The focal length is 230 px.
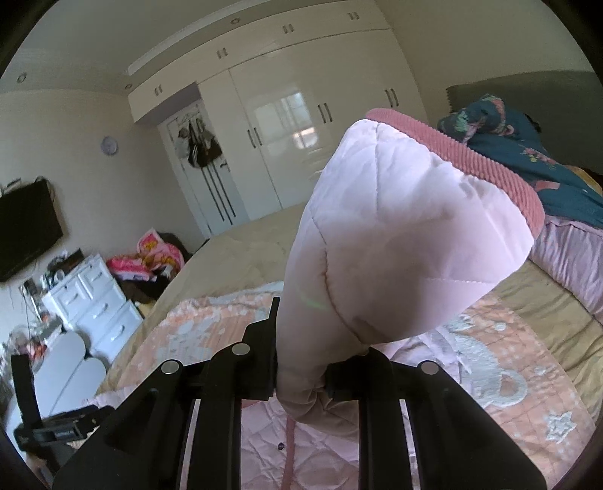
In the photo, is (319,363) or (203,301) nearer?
(319,363)

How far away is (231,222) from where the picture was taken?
10.804 feet

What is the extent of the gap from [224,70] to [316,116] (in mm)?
1209

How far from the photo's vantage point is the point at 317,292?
7.1cm

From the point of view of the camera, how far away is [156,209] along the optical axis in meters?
2.452

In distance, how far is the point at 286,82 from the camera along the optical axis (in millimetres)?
2024

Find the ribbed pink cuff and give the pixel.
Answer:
[470,161]

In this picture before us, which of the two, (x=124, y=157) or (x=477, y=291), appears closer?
(x=477, y=291)

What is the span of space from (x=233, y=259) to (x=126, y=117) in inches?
105.70

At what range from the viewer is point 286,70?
1.954 metres

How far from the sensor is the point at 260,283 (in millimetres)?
810

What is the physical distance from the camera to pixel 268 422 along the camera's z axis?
0.304 m

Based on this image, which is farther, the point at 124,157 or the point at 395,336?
the point at 124,157

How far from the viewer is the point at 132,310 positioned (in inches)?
52.89

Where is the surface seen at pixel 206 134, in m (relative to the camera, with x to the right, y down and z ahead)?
(-1.262, -1.530, 2.680)

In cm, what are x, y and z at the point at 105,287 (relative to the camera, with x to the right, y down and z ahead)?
(-137.2, 27.9, 118.6)

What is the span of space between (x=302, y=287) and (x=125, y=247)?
2.463m

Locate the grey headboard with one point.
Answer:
[528, 94]

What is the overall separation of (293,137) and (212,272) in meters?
1.846
